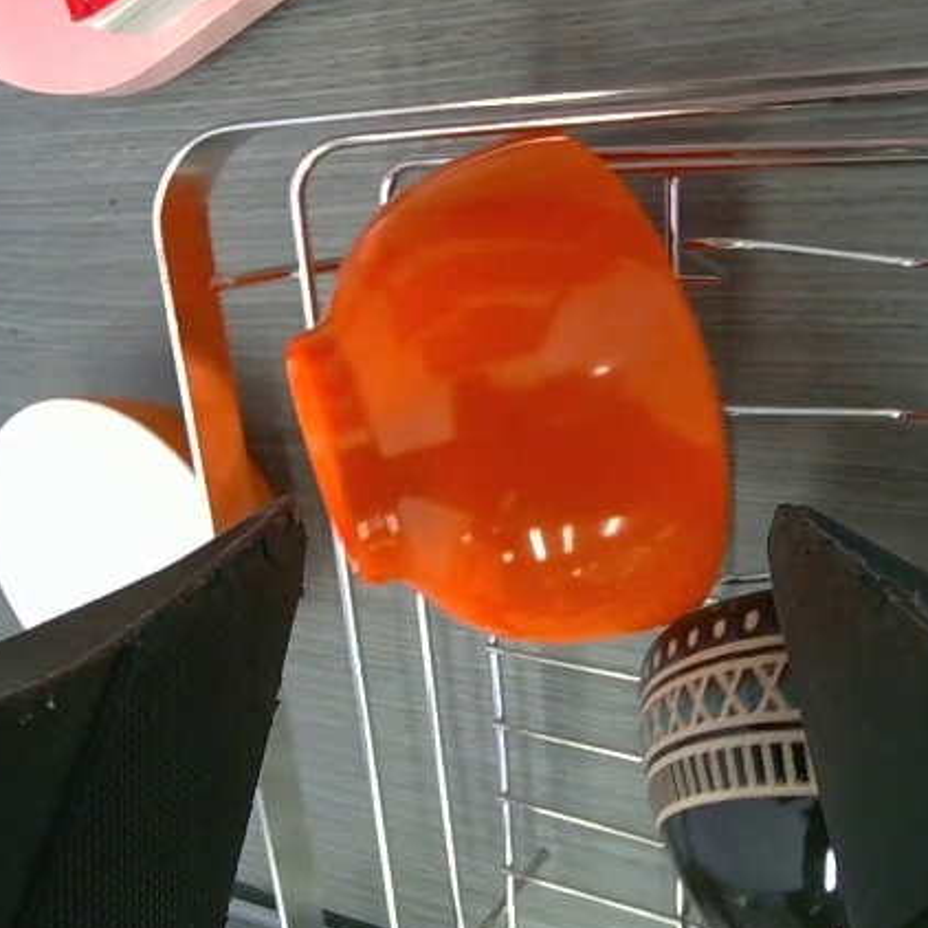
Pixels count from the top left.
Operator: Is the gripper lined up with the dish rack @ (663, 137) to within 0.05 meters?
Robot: Yes
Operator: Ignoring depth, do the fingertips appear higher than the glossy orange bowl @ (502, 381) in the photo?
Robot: No.
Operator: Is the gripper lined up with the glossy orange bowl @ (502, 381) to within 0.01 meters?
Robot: No
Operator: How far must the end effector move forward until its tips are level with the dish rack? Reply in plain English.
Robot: Looks like 0.128 meters.
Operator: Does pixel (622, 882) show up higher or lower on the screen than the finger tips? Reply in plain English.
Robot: In the frame, pixel (622, 882) appears lower than the finger tips.
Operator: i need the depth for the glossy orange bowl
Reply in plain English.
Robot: 0.144 meters.
